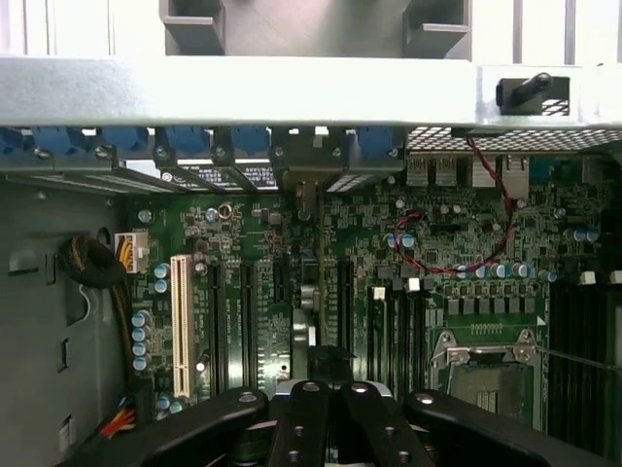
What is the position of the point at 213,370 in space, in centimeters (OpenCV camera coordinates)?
(-6.1, 8.4, 24.2)

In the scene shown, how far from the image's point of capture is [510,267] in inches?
9.89

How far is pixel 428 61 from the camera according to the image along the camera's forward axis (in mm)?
95

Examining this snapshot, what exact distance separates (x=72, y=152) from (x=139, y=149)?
0.022 m

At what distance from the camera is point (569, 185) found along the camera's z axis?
25.3 cm

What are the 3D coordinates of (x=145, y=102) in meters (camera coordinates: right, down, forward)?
(-0.040, -0.032, 0.091)

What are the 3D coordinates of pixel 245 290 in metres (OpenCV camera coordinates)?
(-0.041, 0.033, 0.243)

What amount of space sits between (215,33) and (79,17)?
10.7 centimetres

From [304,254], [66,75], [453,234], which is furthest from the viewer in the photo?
[453,234]

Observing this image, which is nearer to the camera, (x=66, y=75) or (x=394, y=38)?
(x=66, y=75)

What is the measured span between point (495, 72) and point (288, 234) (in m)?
0.165

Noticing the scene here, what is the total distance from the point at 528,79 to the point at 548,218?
0.188 metres

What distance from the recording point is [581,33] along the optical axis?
0.900 ft

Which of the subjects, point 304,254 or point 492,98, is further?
point 304,254

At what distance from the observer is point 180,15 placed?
0.223 meters

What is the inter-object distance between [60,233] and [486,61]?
0.946ft

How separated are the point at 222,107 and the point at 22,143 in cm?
8.2

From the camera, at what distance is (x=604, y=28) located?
275 millimetres

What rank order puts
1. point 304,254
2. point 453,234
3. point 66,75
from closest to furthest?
1. point 66,75
2. point 304,254
3. point 453,234

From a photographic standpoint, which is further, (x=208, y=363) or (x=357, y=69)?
(x=208, y=363)

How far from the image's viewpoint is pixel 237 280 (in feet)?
0.799

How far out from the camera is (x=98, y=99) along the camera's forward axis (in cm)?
9.1

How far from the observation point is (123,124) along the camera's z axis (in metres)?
0.093
